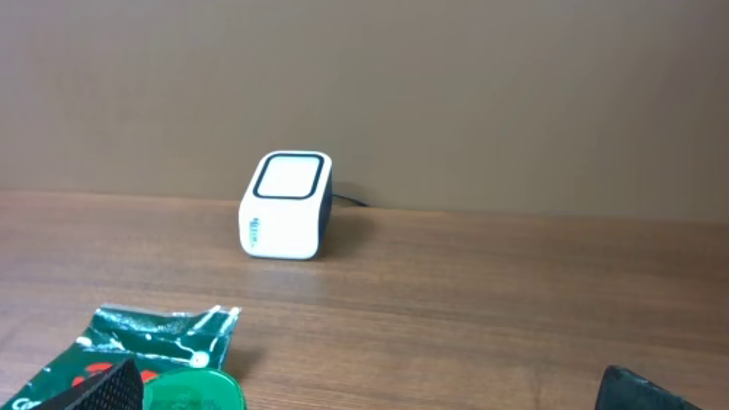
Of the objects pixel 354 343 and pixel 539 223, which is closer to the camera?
pixel 354 343

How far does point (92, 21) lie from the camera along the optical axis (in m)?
0.619

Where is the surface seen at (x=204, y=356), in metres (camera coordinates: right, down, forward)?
(-0.120, 0.114, 0.352)

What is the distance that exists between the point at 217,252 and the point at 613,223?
48.9 cm

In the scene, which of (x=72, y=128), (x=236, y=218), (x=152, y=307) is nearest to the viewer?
(x=152, y=307)

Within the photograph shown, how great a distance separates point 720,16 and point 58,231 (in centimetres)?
80.9

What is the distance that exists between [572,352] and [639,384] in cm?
33.3

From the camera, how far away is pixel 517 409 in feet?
1.067

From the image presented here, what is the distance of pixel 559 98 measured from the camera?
0.554 meters

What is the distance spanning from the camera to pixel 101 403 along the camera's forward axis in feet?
0.263

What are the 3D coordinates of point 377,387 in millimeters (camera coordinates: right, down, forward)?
(10, 135, 347)

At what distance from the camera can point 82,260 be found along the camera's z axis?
0.534m

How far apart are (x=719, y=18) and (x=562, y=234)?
0.917ft

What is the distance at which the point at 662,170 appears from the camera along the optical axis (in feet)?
1.855

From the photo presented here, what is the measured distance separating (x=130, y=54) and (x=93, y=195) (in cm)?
22.8

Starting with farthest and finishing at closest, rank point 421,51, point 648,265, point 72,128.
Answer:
point 72,128 > point 421,51 > point 648,265

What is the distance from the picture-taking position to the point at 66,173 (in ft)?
2.383

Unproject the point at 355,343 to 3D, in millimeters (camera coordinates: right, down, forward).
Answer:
(-7, 116, 393)

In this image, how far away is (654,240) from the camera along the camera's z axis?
0.548 metres

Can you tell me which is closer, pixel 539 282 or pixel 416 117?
pixel 539 282

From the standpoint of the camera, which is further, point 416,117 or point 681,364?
point 416,117

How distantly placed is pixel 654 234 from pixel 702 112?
149 millimetres

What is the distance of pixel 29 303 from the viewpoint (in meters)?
0.459
